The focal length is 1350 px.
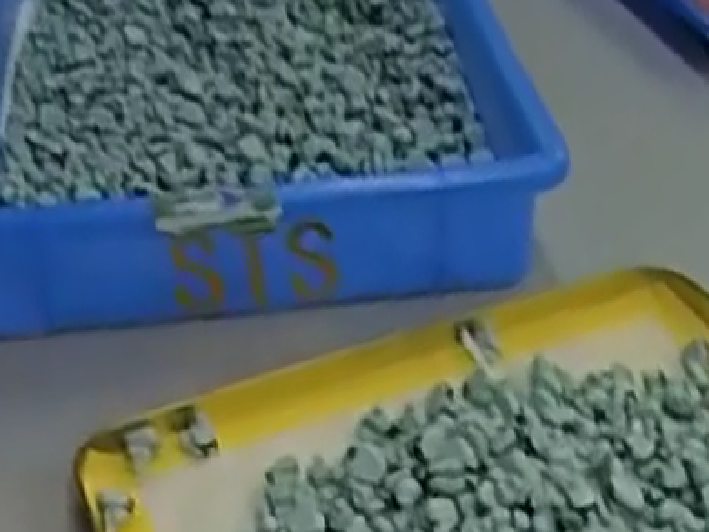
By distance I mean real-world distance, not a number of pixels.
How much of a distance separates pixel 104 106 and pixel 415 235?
9.07 inches

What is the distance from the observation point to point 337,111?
62.3cm

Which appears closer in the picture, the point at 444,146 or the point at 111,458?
the point at 111,458

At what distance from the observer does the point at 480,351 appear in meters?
0.495

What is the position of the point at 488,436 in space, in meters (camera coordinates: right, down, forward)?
(0.044, 0.056, 0.437)

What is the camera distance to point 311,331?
0.544 m

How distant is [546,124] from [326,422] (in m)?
0.141

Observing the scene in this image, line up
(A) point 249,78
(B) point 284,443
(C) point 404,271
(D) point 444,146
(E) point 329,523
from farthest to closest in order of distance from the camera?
(A) point 249,78, (D) point 444,146, (C) point 404,271, (B) point 284,443, (E) point 329,523

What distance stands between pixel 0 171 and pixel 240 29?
0.162 metres

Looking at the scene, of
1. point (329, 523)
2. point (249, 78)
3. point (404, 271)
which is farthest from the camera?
point (249, 78)

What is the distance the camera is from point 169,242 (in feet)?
1.656

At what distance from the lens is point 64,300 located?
0.526 m

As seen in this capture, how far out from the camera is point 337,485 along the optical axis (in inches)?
17.03

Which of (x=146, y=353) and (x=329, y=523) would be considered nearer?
(x=329, y=523)

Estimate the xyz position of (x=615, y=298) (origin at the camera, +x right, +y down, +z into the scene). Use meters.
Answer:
(0.100, 0.013, 0.511)

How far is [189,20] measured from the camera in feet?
2.436

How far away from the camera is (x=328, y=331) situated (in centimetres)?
54.4

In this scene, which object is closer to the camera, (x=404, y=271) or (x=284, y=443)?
(x=284, y=443)

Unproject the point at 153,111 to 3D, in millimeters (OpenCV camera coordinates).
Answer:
(-95, -74, 650)

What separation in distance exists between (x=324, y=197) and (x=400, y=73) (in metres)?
0.164

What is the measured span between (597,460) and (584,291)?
87 mm

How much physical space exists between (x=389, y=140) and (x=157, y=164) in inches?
4.00

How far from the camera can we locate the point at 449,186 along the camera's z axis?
0.488m
